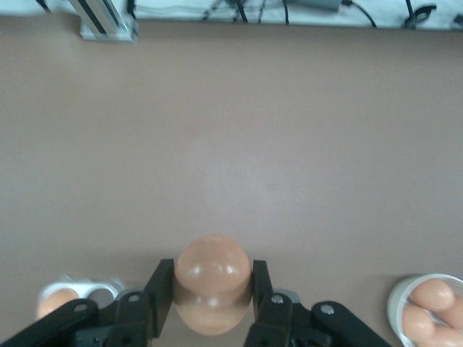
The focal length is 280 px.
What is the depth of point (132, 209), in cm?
41.6
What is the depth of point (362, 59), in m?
0.465
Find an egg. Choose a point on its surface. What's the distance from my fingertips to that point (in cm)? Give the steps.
Where the fingertips would meet: pixel (214, 276), depth ≈ 16.4 cm
Egg: pixel (432, 296), depth ≈ 35.5 cm
Ahead = object depth − fingertip depth = 35.5 − 16.4 = 19.1 cm
Right of the fingertips ≈ 26.6 cm
Down from the fingertips ≈ 9.6 cm
Total distance = √(ahead² + right² + down²) = √(19.1² + 26.6² + 9.6²) = 34.1 cm
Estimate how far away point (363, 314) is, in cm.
39.4
